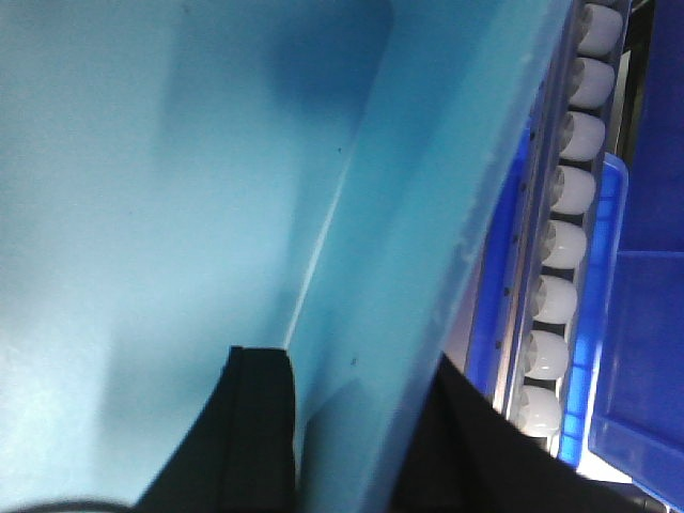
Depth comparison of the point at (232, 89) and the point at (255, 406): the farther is the point at (232, 89).
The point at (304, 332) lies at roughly 17 centimetres from the camera.
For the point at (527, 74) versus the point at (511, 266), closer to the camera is the point at (527, 74).
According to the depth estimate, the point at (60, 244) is 16 centimetres from the camera.
